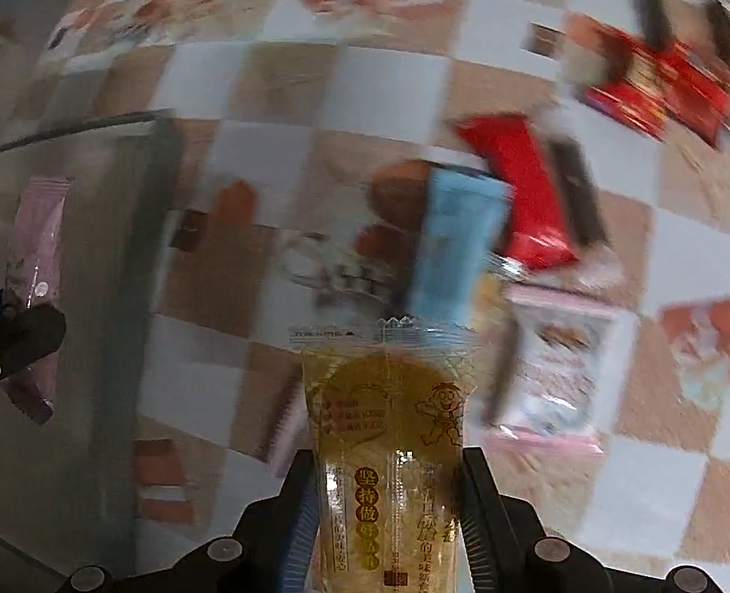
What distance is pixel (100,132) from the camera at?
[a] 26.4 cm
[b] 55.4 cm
a
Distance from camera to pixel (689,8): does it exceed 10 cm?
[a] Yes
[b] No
a
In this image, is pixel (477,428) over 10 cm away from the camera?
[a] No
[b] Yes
b
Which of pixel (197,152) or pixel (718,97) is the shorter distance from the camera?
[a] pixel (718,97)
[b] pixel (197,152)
a
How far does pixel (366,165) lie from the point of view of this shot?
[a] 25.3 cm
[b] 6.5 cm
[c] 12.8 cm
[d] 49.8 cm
a
